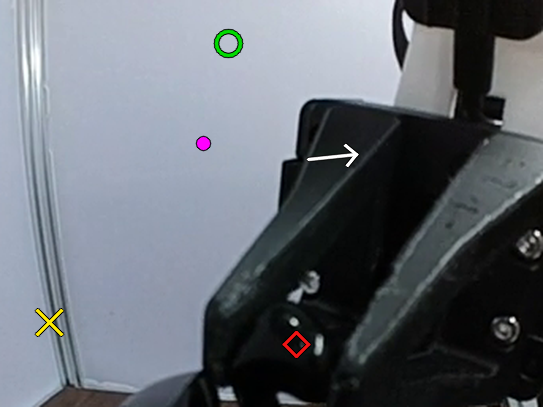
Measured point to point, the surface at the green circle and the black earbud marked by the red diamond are 720 mm apart.
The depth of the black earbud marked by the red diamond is 79 mm.
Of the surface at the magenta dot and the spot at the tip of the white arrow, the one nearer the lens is the spot at the tip of the white arrow.
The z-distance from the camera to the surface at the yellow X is 850 mm.
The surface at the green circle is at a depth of 750 mm.
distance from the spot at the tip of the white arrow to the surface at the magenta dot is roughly 674 mm
